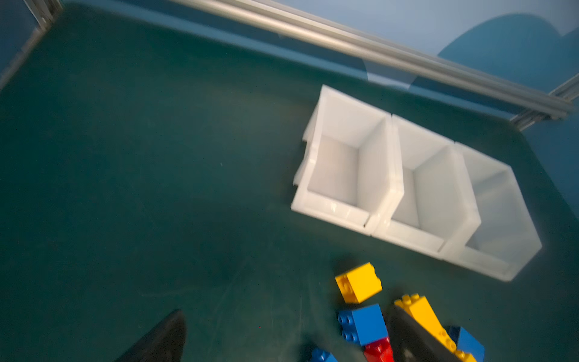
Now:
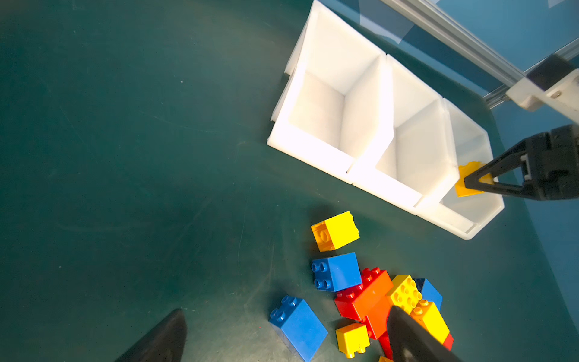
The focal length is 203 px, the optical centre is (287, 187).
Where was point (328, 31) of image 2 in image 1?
[337, 106]
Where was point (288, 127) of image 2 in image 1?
[309, 194]
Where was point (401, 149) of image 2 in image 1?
[419, 192]
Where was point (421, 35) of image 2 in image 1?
[428, 81]
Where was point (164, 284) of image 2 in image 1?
[213, 338]
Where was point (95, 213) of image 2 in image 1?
[163, 279]
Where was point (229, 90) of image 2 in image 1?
[257, 164]
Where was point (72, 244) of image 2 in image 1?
[149, 306]
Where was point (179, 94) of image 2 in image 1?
[220, 174]
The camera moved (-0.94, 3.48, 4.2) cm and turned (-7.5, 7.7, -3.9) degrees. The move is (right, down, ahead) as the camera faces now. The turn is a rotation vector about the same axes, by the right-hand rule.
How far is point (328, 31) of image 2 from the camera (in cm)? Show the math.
In image 1: (337, 106)
Lens distortion: small, but non-square pixels can throw off triangulation
Depth by eye ≈ 27.8 cm
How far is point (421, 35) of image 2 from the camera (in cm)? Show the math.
In image 1: (428, 81)
Lens distortion: small, but non-square pixels can throw off triangulation
Depth by eye ≈ 48.4 cm
